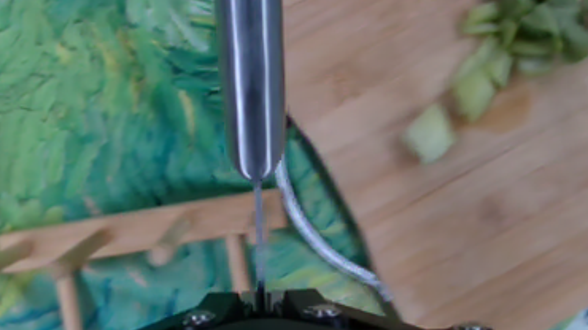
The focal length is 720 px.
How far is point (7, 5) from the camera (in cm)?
39.0
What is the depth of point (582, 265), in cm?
37.9
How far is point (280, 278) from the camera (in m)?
0.405
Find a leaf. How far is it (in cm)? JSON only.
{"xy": [429, 137], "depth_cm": 37.9}
